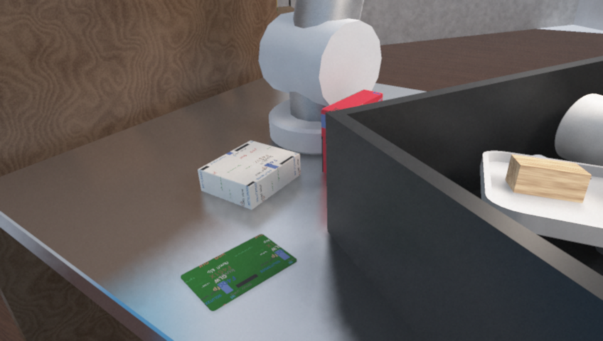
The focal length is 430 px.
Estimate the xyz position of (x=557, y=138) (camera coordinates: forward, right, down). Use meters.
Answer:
(0.432, 0.256, -0.032)

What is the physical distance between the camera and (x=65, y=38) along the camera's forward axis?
0.585 m

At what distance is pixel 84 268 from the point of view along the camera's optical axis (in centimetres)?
37.8

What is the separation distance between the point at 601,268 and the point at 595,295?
22.2 cm

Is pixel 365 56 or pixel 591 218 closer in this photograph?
pixel 591 218

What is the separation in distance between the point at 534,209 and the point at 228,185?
0.931ft

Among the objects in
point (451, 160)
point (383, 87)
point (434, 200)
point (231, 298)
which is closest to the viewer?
point (434, 200)

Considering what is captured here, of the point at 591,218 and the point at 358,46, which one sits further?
the point at 358,46

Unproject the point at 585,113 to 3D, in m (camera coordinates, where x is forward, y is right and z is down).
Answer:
(0.411, 0.270, -0.054)

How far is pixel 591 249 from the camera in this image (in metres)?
0.368

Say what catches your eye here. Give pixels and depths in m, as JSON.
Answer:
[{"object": "card", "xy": [237, 271], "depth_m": 0.365}, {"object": "box", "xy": [249, 173], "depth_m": 0.460}, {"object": "block", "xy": [547, 178], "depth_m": 0.313}]

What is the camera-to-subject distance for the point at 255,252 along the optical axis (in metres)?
0.387

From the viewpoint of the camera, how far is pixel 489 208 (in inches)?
8.78

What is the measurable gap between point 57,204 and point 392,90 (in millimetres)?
552

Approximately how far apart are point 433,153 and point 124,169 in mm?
372

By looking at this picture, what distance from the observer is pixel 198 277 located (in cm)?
36.1

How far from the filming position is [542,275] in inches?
7.45

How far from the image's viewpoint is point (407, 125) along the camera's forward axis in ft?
1.250
